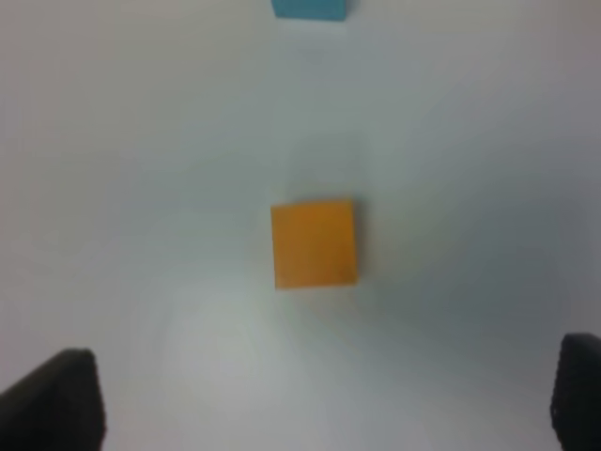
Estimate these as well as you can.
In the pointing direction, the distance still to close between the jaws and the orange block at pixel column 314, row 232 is 154 mm.
